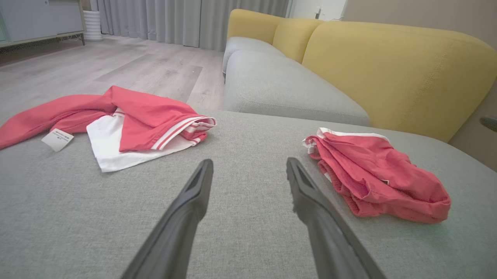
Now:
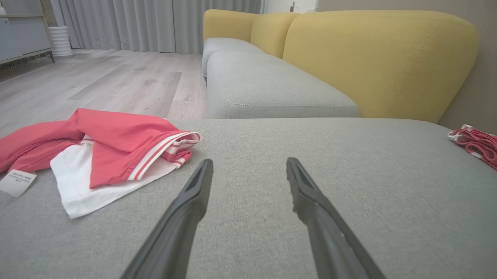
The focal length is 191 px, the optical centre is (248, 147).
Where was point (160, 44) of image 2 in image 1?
[185, 38]
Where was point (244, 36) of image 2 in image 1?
[267, 38]
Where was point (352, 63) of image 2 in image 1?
[369, 74]
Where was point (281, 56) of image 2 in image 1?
[300, 61]
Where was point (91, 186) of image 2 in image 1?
[120, 150]
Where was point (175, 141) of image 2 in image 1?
[194, 122]
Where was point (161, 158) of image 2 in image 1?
[180, 136]
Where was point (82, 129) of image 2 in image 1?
[116, 103]
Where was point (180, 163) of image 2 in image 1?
[196, 142]
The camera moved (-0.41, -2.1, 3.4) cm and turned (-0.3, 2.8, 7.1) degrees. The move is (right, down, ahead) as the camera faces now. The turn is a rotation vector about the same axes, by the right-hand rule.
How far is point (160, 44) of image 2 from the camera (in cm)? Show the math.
Match in image 1: (185, 38)
Lens distortion: small
Corrected for the turn = (185, 38) rotated by (0.3, -2.8, -7.1) degrees = (161, 44)
Parallax in x = 161 - 160 = 1 px, too small to triangulate
Estimated depth ≈ 323.7 cm
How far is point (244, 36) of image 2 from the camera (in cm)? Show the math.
Match in image 1: (267, 38)
Lens distortion: small
Corrected for the turn = (267, 38) rotated by (0.3, -2.8, -7.1) degrees = (244, 36)
Parallax in x = 244 - 244 = 0 px, too small to triangulate
Estimated depth ≈ 260.7 cm
